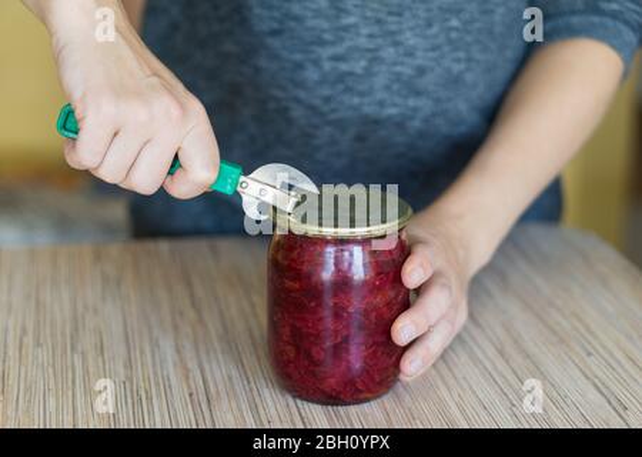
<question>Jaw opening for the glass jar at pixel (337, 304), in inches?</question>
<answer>approximately 3.3 inches</answer>
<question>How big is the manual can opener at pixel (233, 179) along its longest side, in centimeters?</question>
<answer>approximately 16.8 centimeters</answer>
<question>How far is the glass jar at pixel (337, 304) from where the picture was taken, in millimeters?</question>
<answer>approximately 928 millimeters</answer>
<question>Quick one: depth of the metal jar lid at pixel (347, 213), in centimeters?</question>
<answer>approximately 92.4 centimeters</answer>
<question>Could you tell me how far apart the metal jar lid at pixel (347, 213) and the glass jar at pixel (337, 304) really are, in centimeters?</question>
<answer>approximately 5.6 centimeters</answer>
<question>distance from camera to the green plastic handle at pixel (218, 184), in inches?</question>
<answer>approximately 37.6 inches</answer>
